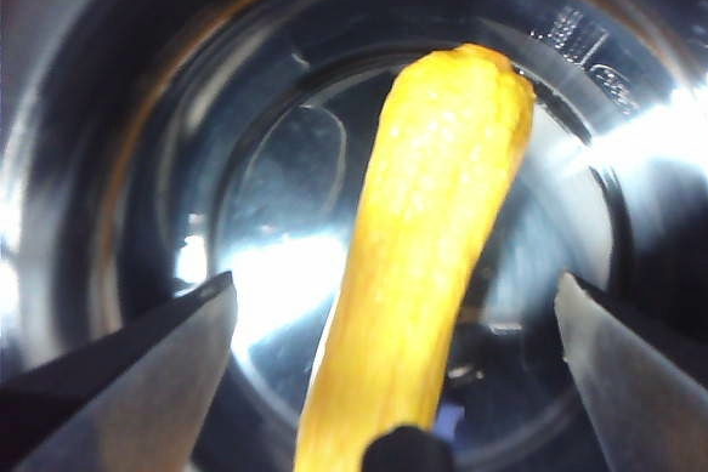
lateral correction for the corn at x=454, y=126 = right
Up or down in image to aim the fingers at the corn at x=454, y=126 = up
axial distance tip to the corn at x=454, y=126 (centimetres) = 0.8
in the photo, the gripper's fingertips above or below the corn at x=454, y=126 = below
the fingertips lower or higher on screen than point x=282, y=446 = higher
